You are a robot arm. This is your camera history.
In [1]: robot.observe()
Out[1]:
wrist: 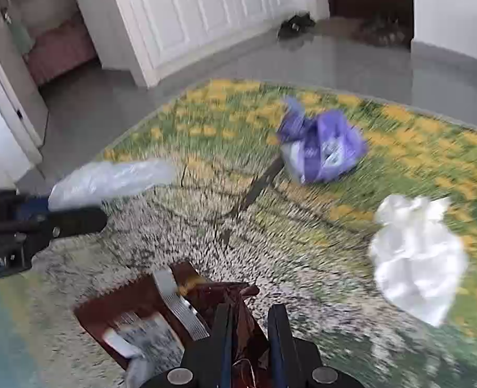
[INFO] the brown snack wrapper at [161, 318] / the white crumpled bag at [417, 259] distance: 134 mm
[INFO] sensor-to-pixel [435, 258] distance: 145 mm
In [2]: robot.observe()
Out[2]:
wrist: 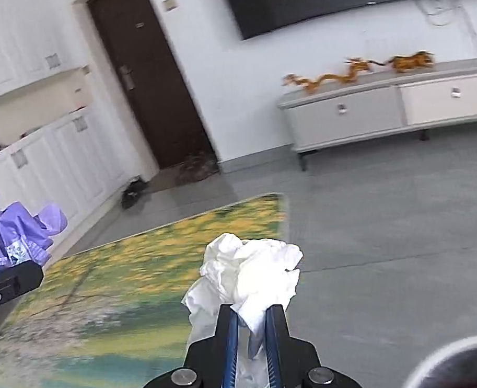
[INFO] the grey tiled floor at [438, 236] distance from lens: 924 mm
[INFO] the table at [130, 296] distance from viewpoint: 424 mm
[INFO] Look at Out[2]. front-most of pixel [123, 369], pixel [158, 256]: Pixel [123, 369]
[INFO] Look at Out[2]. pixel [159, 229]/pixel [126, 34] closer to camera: Pixel [159, 229]
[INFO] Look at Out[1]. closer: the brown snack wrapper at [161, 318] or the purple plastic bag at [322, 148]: The brown snack wrapper
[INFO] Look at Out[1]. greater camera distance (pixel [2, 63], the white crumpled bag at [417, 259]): Pixel [2, 63]
